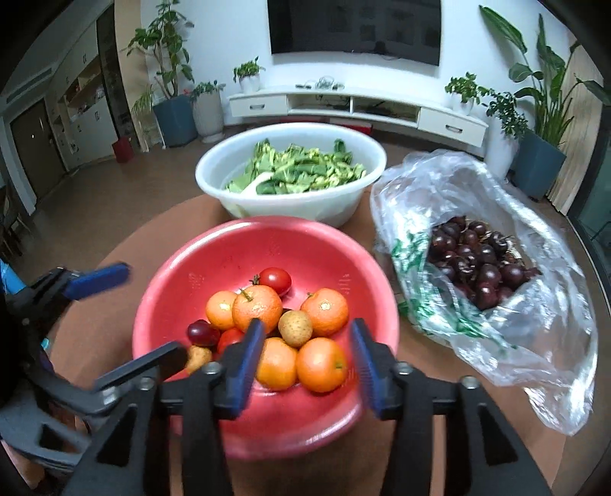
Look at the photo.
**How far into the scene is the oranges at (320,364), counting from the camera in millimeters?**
142 mm.

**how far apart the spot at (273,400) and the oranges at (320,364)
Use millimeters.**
53 mm.

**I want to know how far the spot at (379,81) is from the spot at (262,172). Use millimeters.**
1925 mm.

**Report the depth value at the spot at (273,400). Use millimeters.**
155 mm.

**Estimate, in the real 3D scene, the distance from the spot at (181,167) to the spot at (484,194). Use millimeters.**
1982 mm.

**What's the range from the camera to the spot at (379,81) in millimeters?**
1429 mm.

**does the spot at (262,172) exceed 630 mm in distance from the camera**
No.

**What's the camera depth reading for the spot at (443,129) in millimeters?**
1262 mm.

